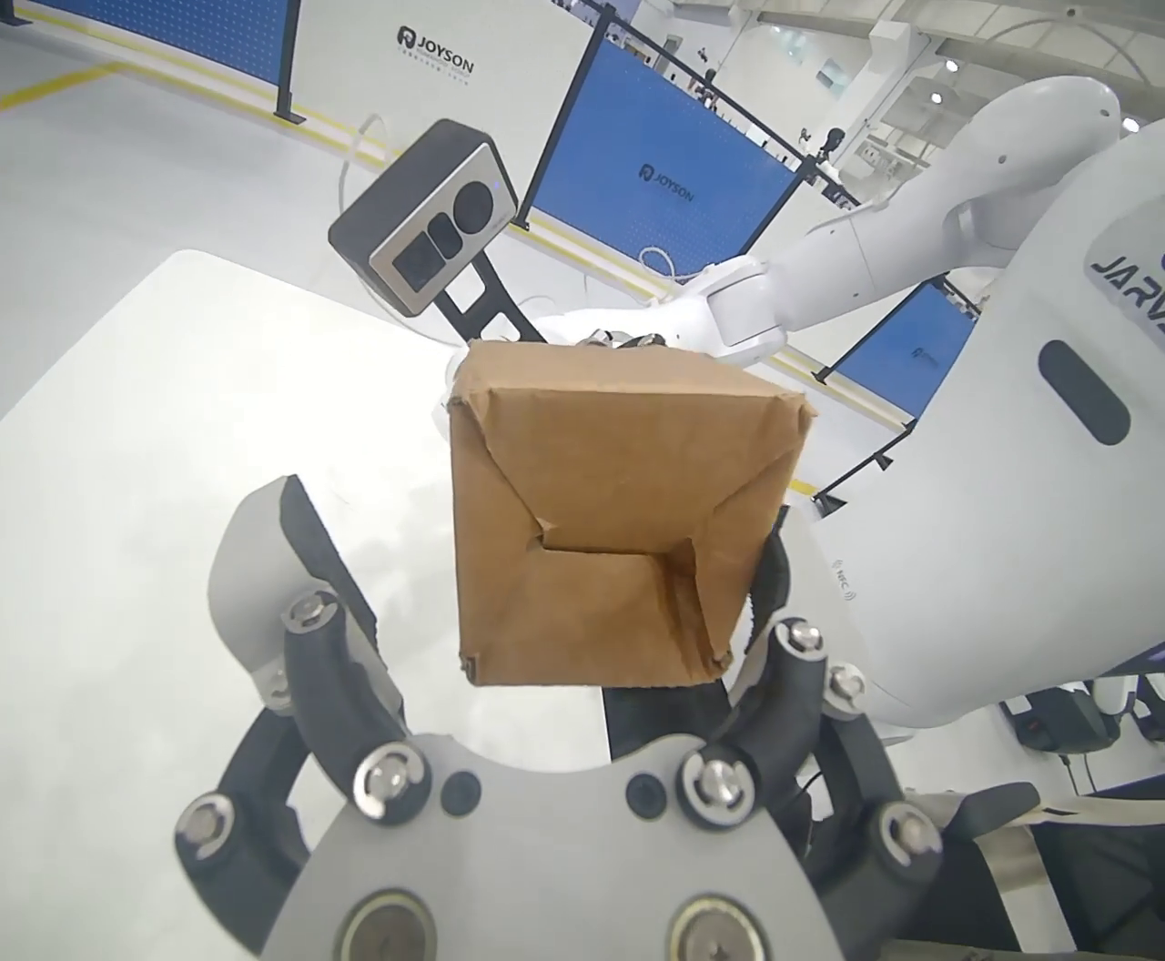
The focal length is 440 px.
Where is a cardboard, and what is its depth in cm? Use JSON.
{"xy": [621, 485], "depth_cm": 10.2}
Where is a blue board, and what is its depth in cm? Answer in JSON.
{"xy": [644, 168], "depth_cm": 258.6}
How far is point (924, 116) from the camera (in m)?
3.39
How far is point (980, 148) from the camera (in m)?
0.30
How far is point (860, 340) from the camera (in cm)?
354.0
